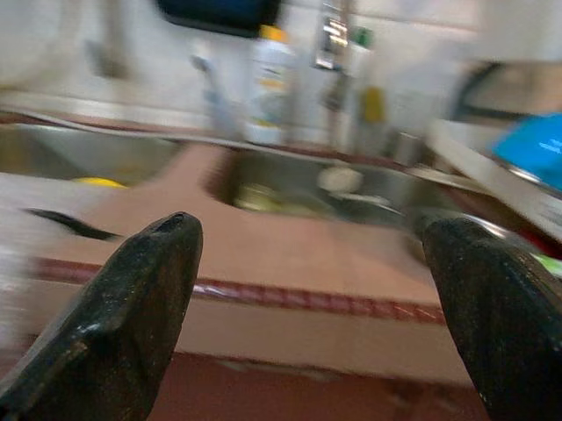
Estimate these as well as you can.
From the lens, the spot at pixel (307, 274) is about 32.6 centimeters away.
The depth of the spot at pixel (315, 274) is 32.9 centimeters.
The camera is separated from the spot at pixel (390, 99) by 74.3 centimeters.
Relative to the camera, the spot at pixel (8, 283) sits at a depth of 28.0 centimeters.
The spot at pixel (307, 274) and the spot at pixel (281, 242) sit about 6.2 centimeters from each other.
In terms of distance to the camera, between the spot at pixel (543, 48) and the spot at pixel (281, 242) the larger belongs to the spot at pixel (543, 48).
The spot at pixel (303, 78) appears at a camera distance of 75.2 centimeters.
